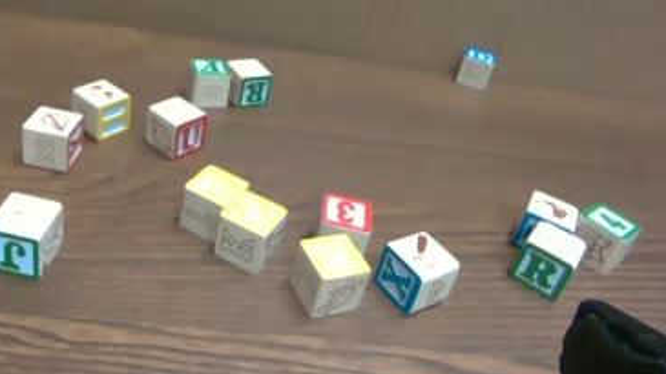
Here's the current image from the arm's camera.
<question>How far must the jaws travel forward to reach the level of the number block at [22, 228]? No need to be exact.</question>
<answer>about 17 cm</answer>
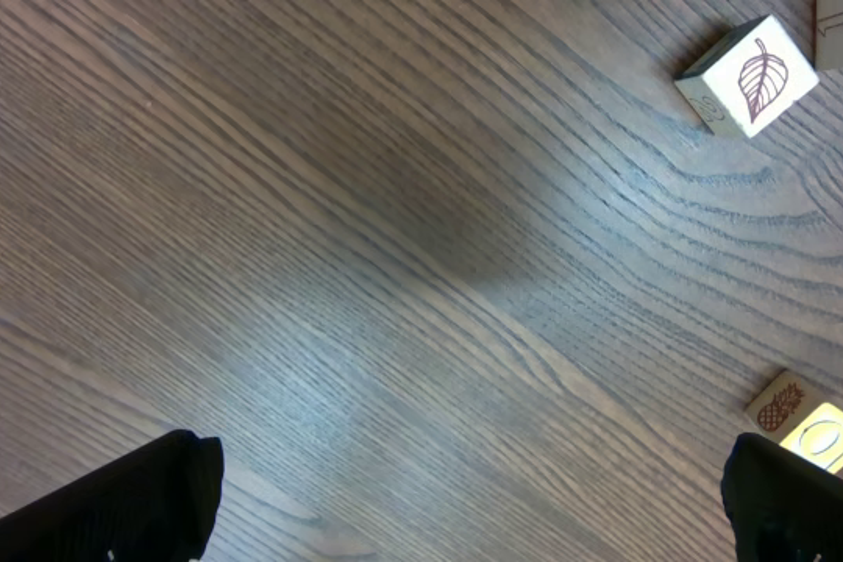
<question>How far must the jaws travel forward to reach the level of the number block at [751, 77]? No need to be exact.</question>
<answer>about 12 cm</answer>
